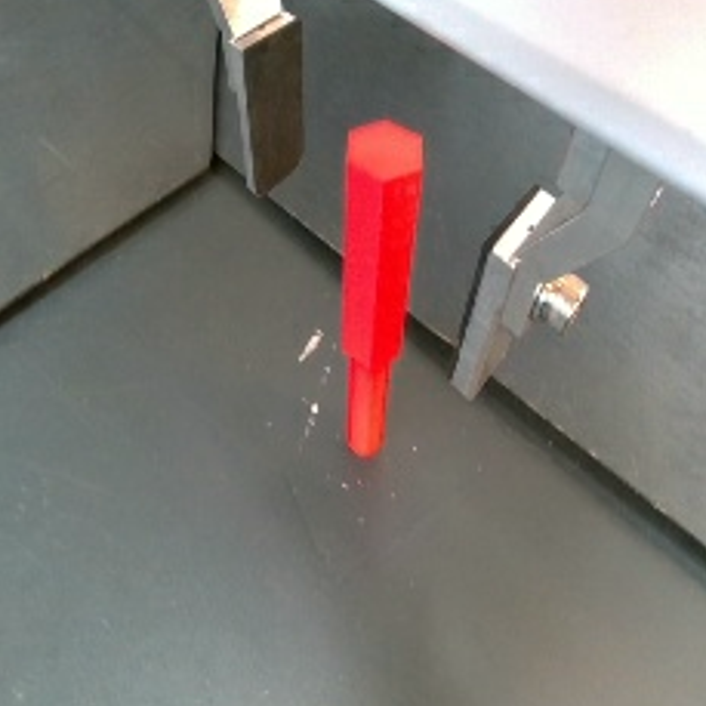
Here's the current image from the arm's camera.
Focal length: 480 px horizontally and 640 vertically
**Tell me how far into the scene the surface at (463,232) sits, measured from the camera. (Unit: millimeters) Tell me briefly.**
218 mm or so.

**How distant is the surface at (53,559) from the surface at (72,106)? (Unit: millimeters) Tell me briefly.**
Somewhere around 173 mm.

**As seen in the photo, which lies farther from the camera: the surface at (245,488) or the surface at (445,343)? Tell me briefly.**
Probably the surface at (445,343).

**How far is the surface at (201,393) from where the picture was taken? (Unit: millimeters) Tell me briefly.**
210 mm.

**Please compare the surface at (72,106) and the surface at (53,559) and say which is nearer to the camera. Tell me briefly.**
the surface at (53,559)

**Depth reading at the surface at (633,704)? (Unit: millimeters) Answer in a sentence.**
Its depth is about 155 mm.

